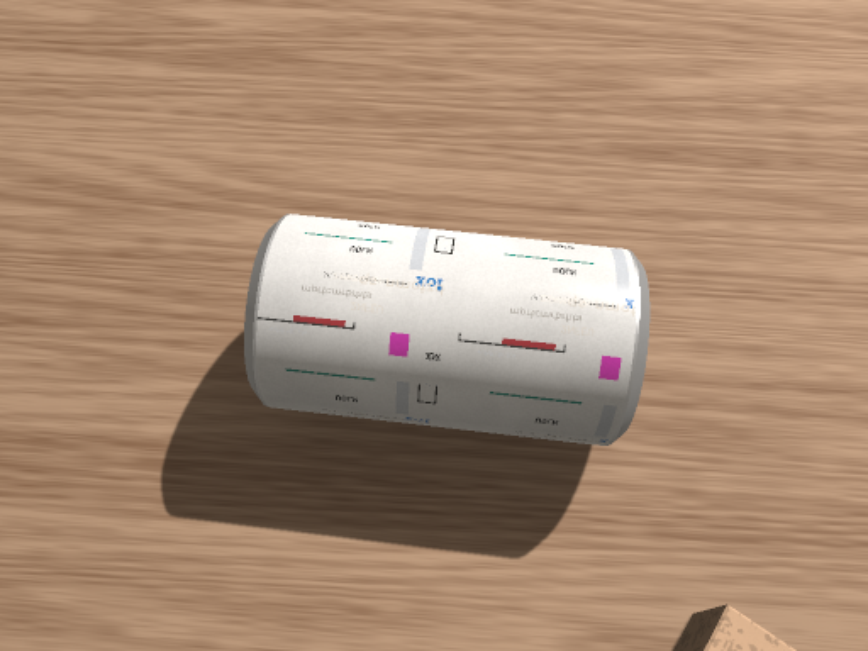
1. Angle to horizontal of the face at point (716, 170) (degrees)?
0
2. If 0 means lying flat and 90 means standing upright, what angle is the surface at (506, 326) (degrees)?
21
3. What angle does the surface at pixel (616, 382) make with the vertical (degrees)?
47
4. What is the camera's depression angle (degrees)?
65
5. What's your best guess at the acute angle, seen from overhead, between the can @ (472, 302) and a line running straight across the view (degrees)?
7
